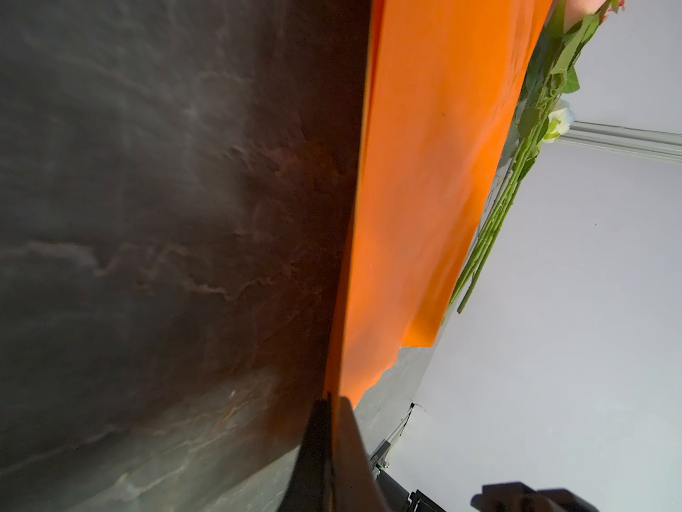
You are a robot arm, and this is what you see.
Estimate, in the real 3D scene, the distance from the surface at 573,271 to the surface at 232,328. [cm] Approximately 78.5 centimetres.
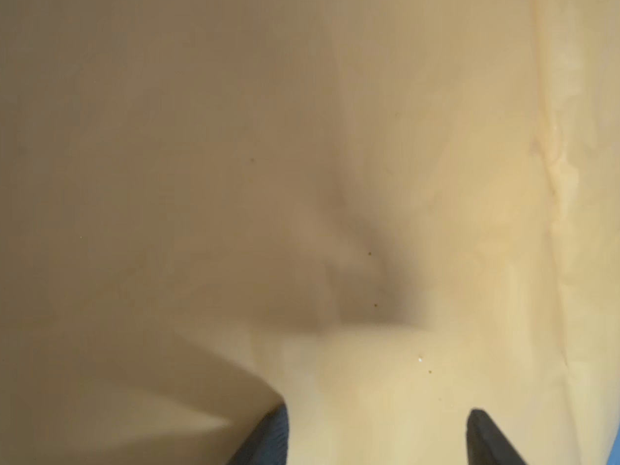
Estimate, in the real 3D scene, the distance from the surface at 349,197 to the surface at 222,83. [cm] Approximately 3.8 centimetres.
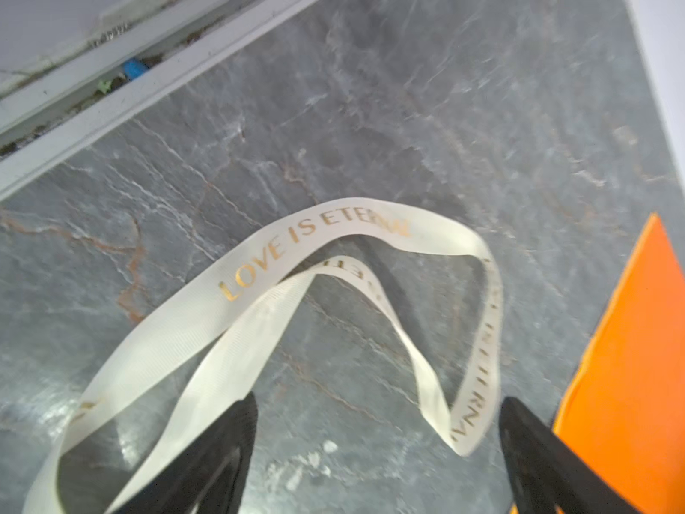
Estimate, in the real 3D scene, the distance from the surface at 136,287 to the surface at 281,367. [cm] Approximately 6.9 centimetres.
